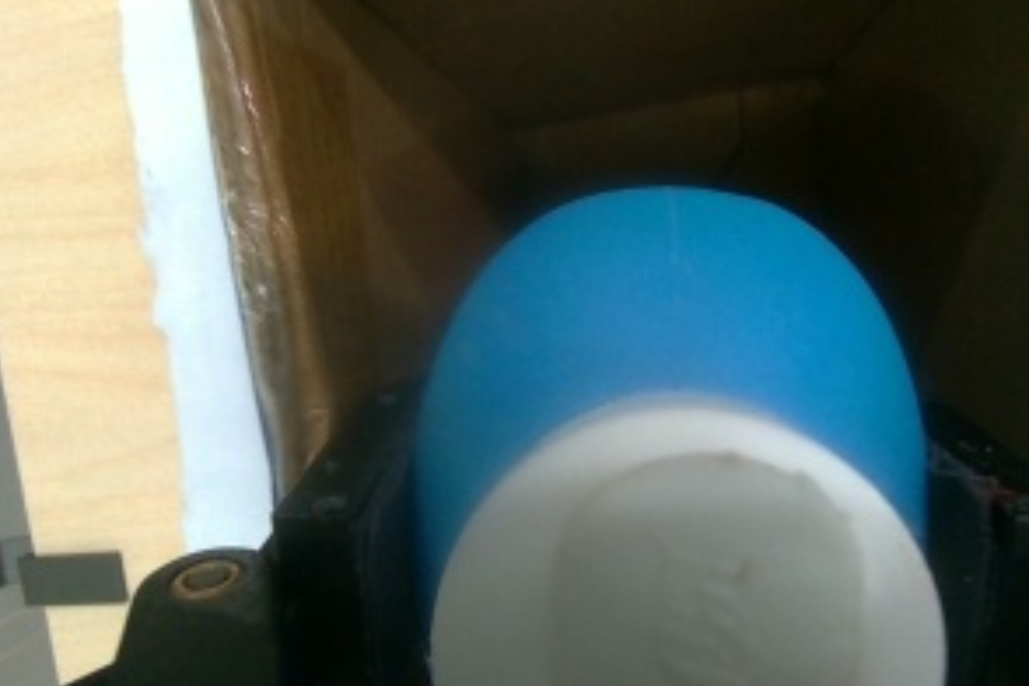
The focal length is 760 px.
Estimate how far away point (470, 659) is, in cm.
6.2
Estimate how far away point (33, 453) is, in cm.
30.5
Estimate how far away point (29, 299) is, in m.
0.29
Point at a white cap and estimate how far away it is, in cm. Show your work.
Position in the image: (691, 645)
Endpoints: (439, 600), (936, 600)
Apparent size = 936 - 439 = 497 px
True size ≈ 4.0 cm
Depth = focal length · true size / apparent size = 760 · 4.0 / 497 = 6.1 cm
